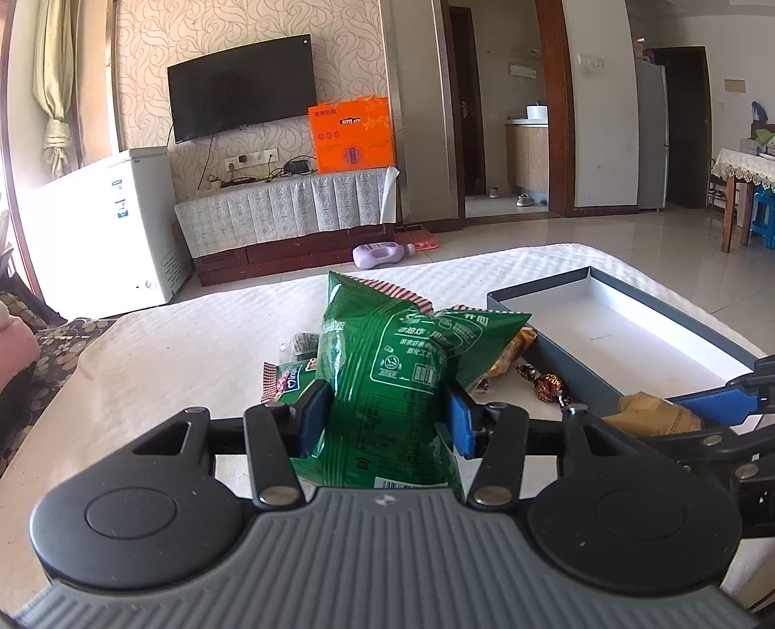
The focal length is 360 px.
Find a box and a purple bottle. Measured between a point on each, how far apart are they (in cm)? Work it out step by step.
Box: pixel (351, 132), depth: about 172.2 cm
Purple bottle: pixel (367, 256), depth: about 188.7 cm
Difference across the image: about 64.5 cm
Depth difference = 188.7 - 172.2 = 16.5 cm
Straight-line distance = sqrt(difference across the image^2 + depth difference^2) = sqrt(64.5^2 + 16.5^2) = 66.6 cm
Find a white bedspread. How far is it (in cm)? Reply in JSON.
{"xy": [200, 352], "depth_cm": 41.6}
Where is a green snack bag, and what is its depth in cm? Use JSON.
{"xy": [386, 357], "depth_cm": 14.2}
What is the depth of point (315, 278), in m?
0.585
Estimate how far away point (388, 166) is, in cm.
183.6
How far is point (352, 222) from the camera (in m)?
1.938
